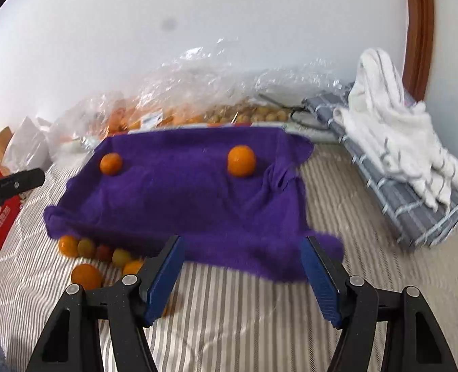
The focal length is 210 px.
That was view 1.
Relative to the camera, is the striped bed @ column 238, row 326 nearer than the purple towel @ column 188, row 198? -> Yes
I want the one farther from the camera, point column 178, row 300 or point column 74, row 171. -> Point column 74, row 171
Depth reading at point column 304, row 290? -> About 17.0cm
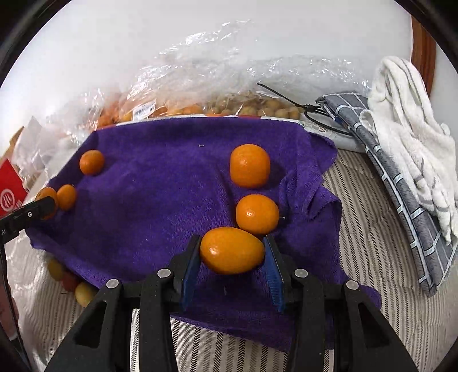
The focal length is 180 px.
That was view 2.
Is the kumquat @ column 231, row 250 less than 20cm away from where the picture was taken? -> Yes
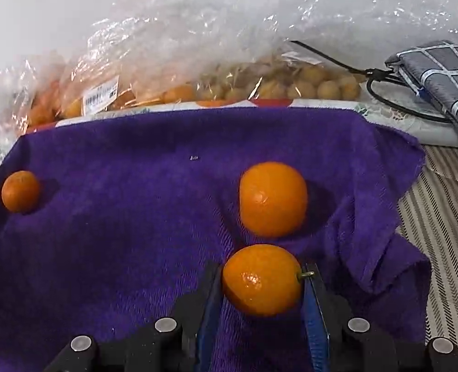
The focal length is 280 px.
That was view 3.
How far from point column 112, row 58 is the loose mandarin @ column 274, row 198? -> About 26.1cm
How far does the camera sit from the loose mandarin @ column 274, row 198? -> About 13.7cm
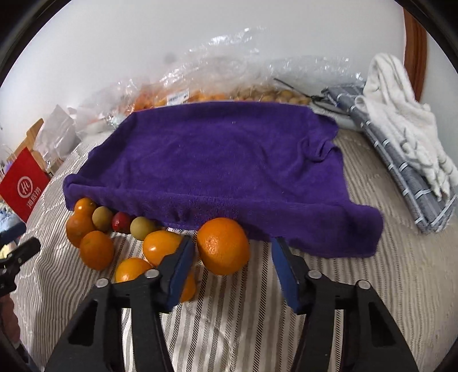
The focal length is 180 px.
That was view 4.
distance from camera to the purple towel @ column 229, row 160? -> About 21.2cm
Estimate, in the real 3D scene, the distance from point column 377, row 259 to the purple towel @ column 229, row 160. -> About 20.1cm
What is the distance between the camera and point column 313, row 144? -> About 18.4cm
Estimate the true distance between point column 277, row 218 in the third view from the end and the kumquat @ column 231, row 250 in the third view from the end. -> About 4.6cm
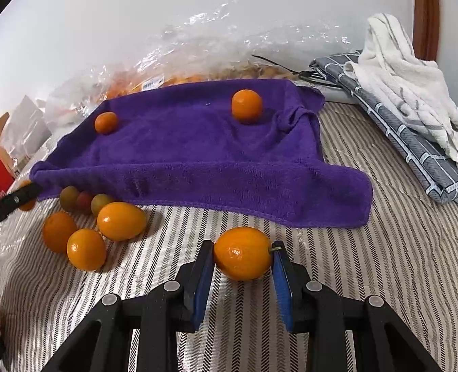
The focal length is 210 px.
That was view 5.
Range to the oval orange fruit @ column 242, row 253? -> About 10.0cm
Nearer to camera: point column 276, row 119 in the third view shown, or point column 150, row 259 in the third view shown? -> Point column 150, row 259 in the third view shown
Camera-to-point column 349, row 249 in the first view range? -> About 19.2cm
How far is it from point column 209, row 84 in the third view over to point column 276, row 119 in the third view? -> About 10.2cm
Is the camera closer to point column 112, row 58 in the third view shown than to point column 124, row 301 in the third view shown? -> No
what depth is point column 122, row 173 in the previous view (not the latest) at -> About 21.7cm
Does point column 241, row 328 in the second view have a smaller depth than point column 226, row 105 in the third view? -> Yes
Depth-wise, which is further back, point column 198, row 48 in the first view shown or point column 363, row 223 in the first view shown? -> Point column 198, row 48 in the first view shown
